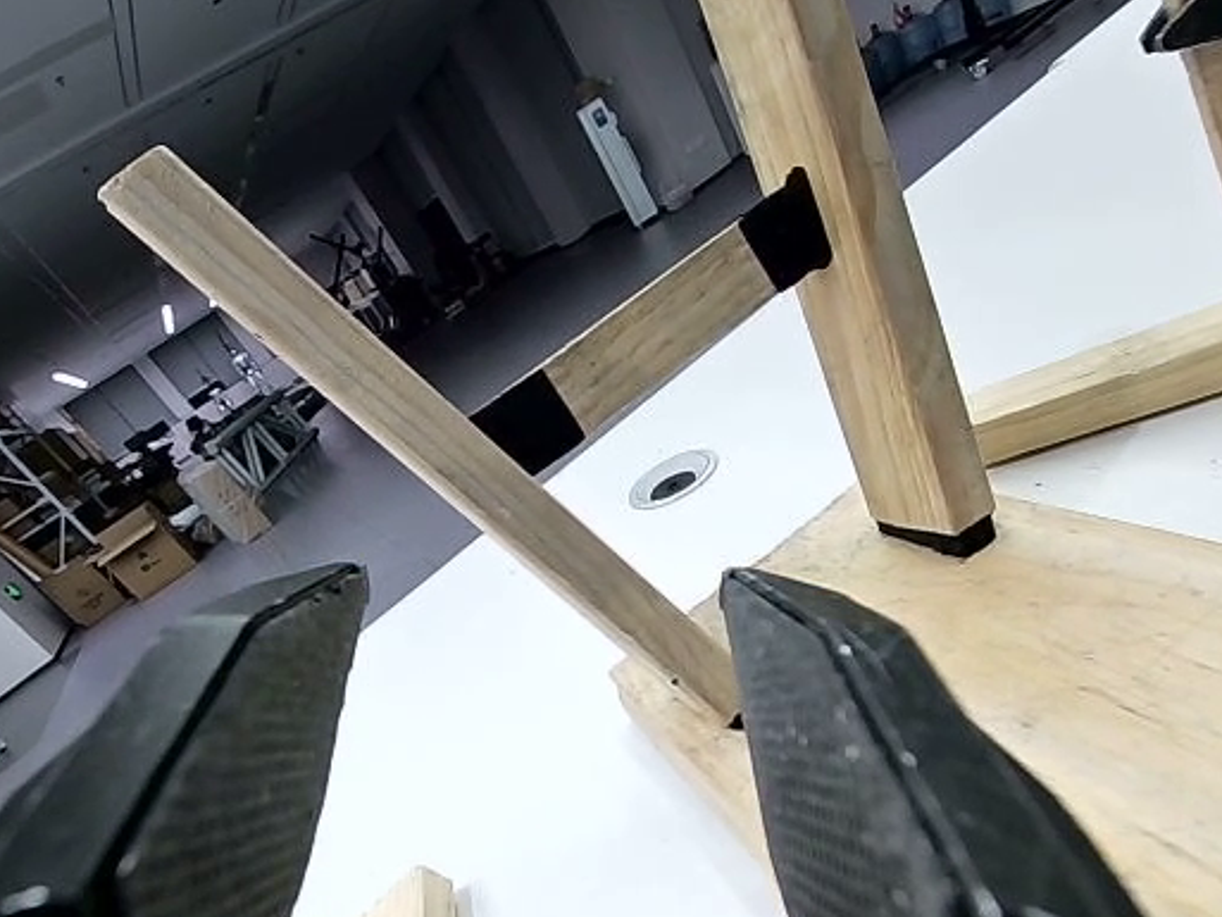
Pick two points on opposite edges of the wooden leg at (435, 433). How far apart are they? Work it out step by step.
Physical size ≈ 1.8 cm
Endpoints: (408, 464), (456, 410)
Apparent size = √((456 - 408)² + (464 - 410)²) = 72 px
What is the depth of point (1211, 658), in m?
0.160
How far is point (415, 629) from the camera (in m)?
0.456
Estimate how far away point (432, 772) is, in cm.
32.6
